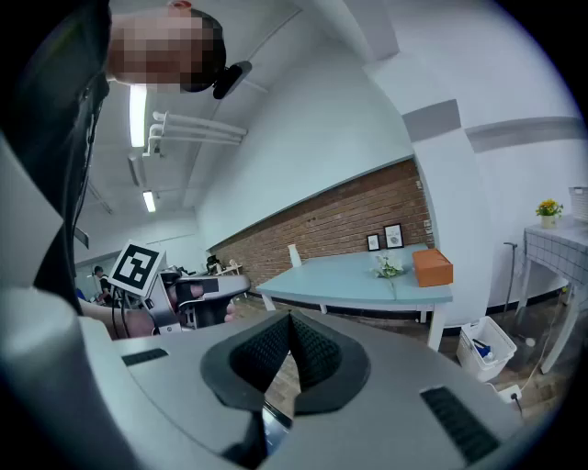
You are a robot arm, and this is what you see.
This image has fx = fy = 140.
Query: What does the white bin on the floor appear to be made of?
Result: The white bin appears to be made of plastic.
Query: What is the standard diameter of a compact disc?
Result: 12 centimetres
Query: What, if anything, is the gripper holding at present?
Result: Nothing; it is empty.
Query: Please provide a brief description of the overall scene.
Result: The photo shows an indoor room with white walls, a section of brickwork and strip lights on the ceiling. A light-coloured table bears framed items, flowers and an orange-brown box, while a white bin stands on the floor to the right. A dark gripper is in the foreground, and a person with a blurred face appears at the upper left.
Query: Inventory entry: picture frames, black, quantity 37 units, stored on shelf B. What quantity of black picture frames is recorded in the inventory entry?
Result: 37 units
Query: the flowers at pixel (387, 267) vs the brick wall at pixel (330, 220), which is further away
Result: the brick wall
